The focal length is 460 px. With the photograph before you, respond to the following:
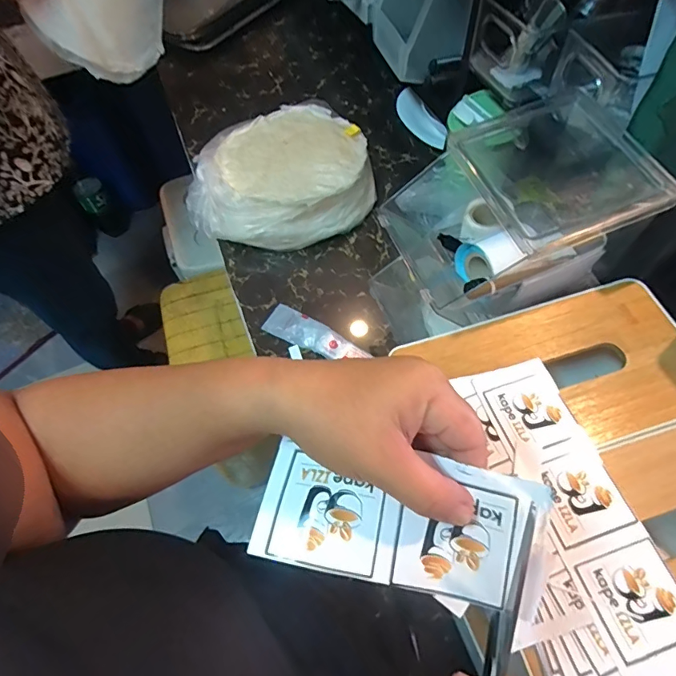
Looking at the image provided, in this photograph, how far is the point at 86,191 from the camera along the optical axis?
1597 mm

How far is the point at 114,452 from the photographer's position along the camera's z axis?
0.245 meters

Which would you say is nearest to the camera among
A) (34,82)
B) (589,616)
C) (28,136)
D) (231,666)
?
(231,666)

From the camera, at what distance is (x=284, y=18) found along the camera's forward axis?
3.306 ft

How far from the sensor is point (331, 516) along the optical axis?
0.220 metres

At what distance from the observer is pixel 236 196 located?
61.2 cm

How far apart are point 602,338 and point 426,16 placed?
491 millimetres

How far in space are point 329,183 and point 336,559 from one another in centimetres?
50.9

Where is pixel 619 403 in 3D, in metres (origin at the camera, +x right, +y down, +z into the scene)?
(0.218, 0.051, 0.353)

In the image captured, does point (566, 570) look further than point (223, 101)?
No

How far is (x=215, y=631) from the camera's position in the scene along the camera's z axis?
0.218 meters

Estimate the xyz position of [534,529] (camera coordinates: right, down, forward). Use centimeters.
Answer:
(8.8, 8.6, 20.5)

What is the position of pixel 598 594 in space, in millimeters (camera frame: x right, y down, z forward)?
(163, 160, 284)

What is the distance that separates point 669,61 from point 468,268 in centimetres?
20.2

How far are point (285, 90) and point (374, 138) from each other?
231 millimetres

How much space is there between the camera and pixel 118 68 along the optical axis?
70.1 cm

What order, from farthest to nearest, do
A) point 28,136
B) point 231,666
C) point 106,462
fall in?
point 28,136 > point 106,462 > point 231,666

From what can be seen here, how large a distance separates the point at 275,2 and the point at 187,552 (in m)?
1.168

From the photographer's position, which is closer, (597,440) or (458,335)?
(597,440)

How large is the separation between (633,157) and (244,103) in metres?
0.704

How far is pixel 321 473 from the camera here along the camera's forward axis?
234mm

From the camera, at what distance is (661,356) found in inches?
14.64
